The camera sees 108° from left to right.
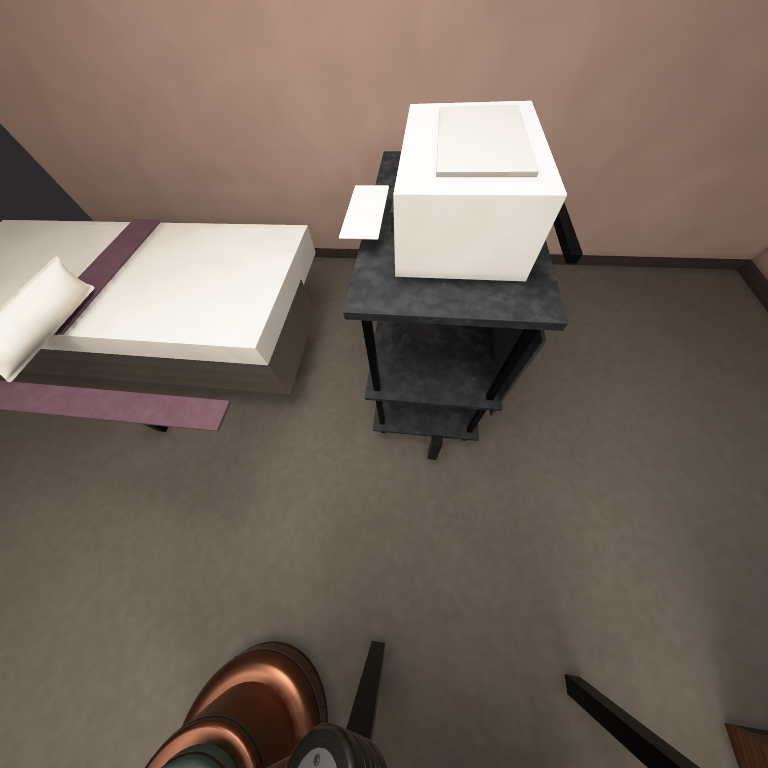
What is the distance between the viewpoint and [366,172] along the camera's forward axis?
6.336 feet

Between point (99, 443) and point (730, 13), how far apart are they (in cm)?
392.9

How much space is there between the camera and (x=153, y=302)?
4.491ft

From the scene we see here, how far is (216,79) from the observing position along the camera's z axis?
1.61 m

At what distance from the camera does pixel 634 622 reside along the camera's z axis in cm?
120.5

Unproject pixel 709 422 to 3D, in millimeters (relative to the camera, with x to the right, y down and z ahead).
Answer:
(1895, 224, 1616)

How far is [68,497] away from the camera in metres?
1.60

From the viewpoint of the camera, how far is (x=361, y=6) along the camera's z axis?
1328 mm

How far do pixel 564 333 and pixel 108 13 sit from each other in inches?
125.27

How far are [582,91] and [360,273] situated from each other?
5.894ft

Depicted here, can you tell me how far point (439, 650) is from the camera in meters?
1.19

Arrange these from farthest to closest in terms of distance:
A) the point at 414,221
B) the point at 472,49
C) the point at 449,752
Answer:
the point at 472,49 → the point at 449,752 → the point at 414,221

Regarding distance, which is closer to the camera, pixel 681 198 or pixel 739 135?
pixel 739 135

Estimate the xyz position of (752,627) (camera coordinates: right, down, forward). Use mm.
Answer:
(1563, 1033, 1178)

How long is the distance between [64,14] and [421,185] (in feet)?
8.09

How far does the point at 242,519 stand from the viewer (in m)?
1.49

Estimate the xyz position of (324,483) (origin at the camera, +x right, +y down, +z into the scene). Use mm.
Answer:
(-335, 559, 1561)

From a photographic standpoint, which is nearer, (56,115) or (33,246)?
(33,246)

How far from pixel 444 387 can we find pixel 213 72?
2212 millimetres

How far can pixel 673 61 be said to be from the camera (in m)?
1.36

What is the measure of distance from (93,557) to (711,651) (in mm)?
2883

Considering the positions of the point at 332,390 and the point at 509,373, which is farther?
the point at 332,390

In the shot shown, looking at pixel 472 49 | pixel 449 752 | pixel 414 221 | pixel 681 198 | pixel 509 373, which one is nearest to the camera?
pixel 414 221
